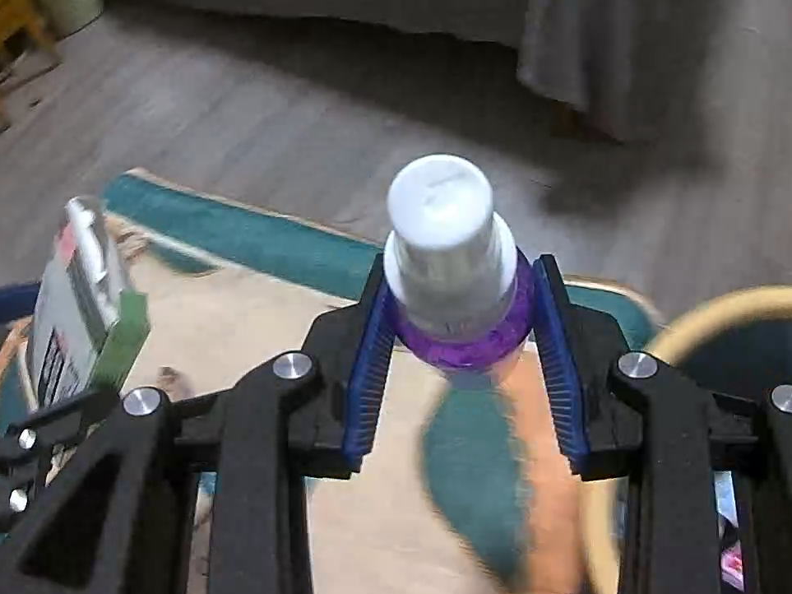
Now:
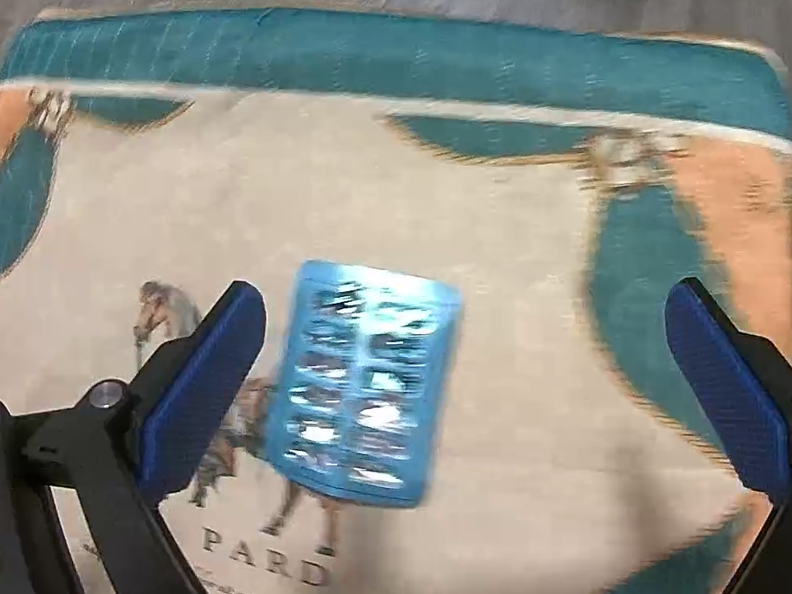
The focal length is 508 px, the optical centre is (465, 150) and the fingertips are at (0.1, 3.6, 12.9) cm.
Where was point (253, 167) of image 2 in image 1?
[246, 318]
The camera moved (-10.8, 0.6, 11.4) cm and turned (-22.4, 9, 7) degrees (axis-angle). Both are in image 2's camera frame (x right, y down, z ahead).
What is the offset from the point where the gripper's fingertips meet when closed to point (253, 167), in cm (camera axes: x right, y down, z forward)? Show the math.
Match in image 1: (246, 318)
Lens distortion: too large to triangulate
Depth by eye ≈ 22.2 cm
Right of the camera ≈ -9.9 cm
Down from the camera ≈ 0.8 cm
From the fingertips = (right, down, depth) − fingertips = (-9.9, 0.8, 22.2) − (0.1, 3.6, 12.9) = (-10.0, -2.8, 9.3) cm
If I closed now, would that point be between the fingertips? no
